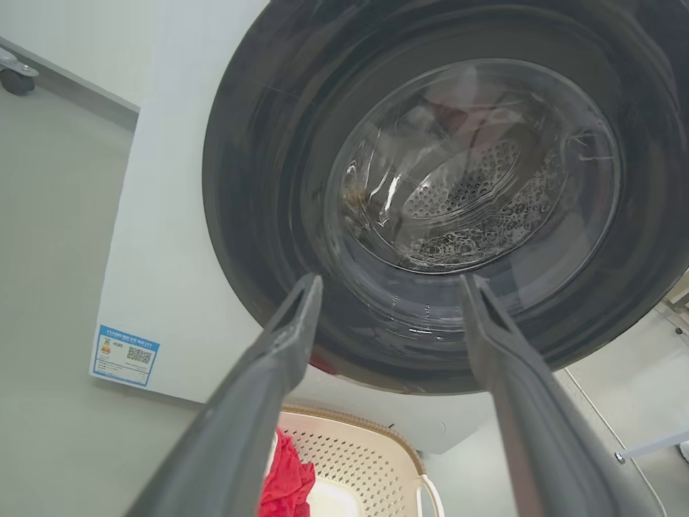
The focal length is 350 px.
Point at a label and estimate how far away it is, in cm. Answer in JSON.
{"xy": [125, 352], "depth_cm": 46.6}
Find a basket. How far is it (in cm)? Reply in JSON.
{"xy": [372, 480], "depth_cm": 51.7}
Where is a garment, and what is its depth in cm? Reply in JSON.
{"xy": [288, 480], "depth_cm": 44.8}
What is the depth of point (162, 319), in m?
0.428
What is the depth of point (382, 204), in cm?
38.1
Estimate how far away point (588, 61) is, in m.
0.254
